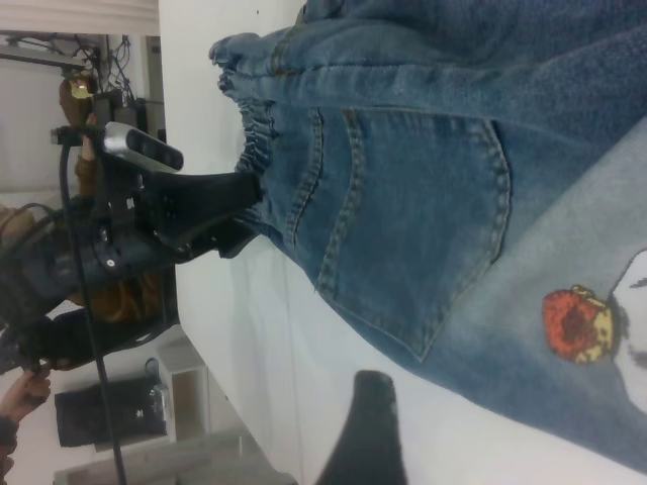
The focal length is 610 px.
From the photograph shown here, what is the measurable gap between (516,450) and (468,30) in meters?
0.190

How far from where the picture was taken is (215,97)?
24.87 inches

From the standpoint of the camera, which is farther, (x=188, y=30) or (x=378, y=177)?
(x=188, y=30)

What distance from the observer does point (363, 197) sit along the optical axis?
34.2 cm

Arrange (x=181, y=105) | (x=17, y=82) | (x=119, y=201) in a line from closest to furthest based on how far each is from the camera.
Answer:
(x=119, y=201)
(x=181, y=105)
(x=17, y=82)

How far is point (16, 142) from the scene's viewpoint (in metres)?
2.245

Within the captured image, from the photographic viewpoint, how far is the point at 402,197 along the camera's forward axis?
1.029ft

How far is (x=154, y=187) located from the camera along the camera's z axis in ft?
1.325

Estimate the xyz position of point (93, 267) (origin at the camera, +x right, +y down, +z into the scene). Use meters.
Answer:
(-0.154, 0.013, 0.425)

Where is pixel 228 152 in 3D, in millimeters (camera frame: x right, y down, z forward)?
(-89, -96, 616)

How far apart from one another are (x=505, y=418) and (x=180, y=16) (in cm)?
60.6

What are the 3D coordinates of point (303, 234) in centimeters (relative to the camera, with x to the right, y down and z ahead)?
(-0.9, -0.8, 39.8)

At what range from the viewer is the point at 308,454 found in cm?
53.0

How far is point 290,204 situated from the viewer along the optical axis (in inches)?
15.98

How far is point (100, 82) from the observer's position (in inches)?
78.34

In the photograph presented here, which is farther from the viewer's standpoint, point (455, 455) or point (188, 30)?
point (188, 30)

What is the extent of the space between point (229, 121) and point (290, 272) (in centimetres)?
18.0

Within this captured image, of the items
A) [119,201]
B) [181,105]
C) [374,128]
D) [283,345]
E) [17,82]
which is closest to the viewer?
[374,128]

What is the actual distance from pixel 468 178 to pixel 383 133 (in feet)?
0.199

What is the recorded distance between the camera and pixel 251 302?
24.42 inches

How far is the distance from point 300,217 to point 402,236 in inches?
3.87

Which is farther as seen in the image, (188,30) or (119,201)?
(188,30)

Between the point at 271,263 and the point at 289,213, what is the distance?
151 millimetres
